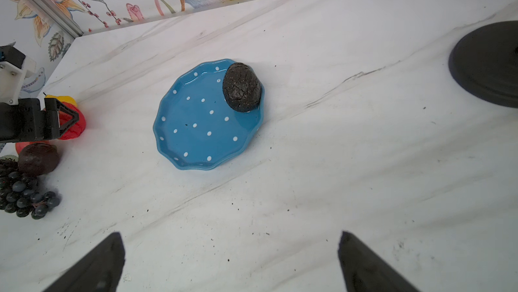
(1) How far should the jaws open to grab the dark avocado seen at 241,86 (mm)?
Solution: 59mm
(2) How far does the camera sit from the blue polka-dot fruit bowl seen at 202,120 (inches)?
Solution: 14.5in
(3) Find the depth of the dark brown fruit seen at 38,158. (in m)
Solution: 0.418m
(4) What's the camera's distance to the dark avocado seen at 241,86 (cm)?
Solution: 30.5cm
